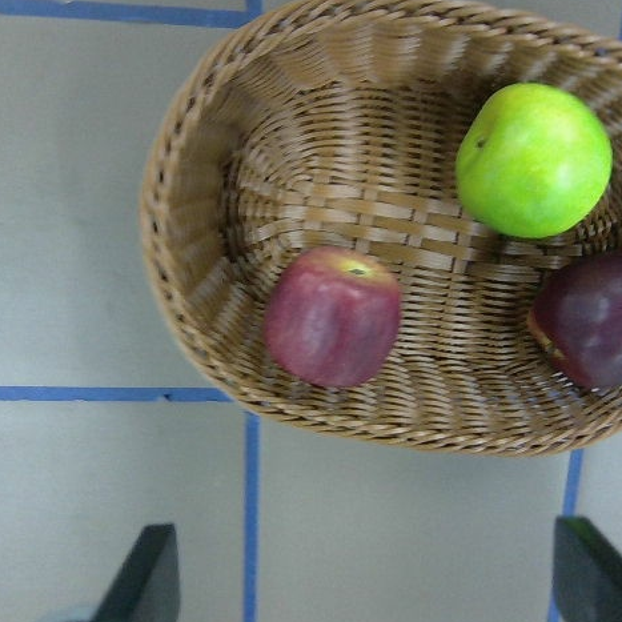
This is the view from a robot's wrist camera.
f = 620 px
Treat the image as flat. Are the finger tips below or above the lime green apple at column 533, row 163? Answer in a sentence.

In the image, the finger tips are below the lime green apple at column 533, row 163.

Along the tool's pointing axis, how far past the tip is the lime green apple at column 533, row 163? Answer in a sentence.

The lime green apple at column 533, row 163 is 0.185 meters ahead.

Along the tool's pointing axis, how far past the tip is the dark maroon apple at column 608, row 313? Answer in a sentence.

The dark maroon apple at column 608, row 313 is 0.206 meters ahead.

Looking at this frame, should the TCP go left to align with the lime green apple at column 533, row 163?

No.

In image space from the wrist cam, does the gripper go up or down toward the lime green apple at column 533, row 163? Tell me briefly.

Camera frame says up.

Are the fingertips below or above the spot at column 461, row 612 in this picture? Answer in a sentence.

In the picture, the fingertips are above the spot at column 461, row 612.

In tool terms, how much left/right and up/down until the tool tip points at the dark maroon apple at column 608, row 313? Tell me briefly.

Shift 0.158 meters right and 0.033 meters up.

